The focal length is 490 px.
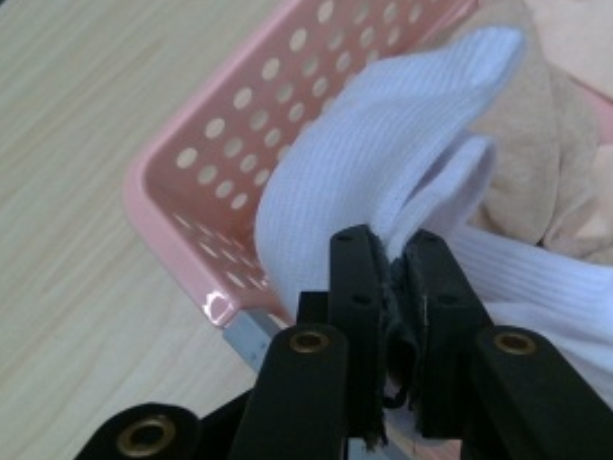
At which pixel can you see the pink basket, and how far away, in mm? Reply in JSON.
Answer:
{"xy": [189, 142], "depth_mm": 180}

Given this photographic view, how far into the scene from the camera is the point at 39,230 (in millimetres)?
279

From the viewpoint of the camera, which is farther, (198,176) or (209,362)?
(209,362)

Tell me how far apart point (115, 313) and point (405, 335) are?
8.06 inches

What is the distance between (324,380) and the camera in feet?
0.210

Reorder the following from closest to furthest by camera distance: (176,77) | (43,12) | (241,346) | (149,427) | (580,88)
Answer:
(149,427) → (241,346) → (580,88) → (176,77) → (43,12)

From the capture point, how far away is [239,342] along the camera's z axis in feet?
0.478

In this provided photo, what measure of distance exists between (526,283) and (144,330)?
0.179 meters

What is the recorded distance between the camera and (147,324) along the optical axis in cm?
24.7

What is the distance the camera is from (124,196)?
0.169 meters

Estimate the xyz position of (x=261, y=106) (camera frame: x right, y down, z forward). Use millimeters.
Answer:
(-17, -48, 195)

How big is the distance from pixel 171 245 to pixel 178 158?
0.122 ft

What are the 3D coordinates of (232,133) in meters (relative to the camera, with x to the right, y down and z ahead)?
(-0.028, -0.037, 0.192)

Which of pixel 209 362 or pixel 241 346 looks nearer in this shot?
pixel 241 346

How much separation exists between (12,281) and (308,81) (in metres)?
0.197

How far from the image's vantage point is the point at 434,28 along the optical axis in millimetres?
240

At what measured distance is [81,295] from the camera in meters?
0.261

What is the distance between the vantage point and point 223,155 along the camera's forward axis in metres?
0.196
